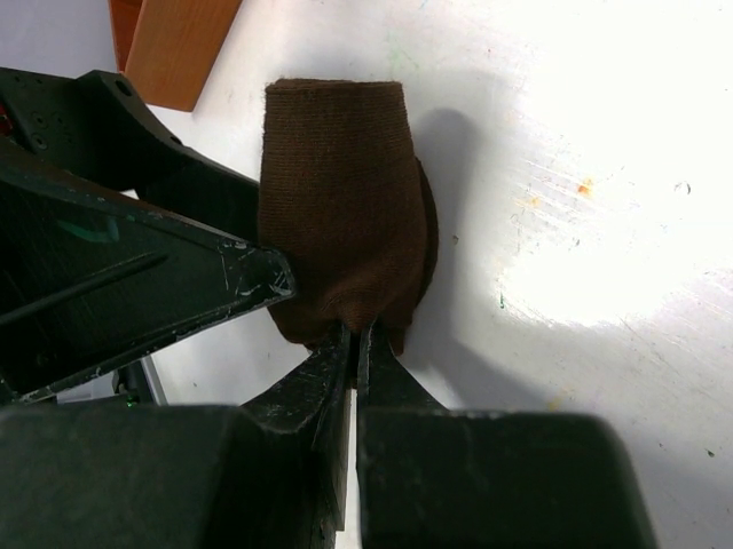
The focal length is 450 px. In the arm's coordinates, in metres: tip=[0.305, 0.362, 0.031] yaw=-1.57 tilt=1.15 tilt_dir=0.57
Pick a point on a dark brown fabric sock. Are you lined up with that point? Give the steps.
Dark brown fabric sock: at (347, 206)
Where the gripper would land if it went straight down: (392, 325)
Gap right in the image: about 0.017 m (measured parallel to the ground, though from here the point appears left of the landing spot)
Gap up in the image: about 0.036 m
Image right, in the arm's axes = (cos(yaw), sin(yaw)) = (cos(-1.57), sin(-1.57)) = (0.001, -1.000)
Image up, in the arm's axes = (-sin(yaw), cos(yaw)) = (1.000, 0.001)
Move = gap right * image right + gap up * image up = 0.017 * (0.001, -1.000) + 0.036 * (1.000, 0.001) = (0.036, -0.017) m
Goal = tip + move = (0.305, 0.362) + (0.036, -0.017) = (0.341, 0.345) m
Distance to move = sqrt(0.036^2 + (-0.017)^2) = 0.040 m
Lined up (within 0.02 m)? 0.040 >= 0.02, so no
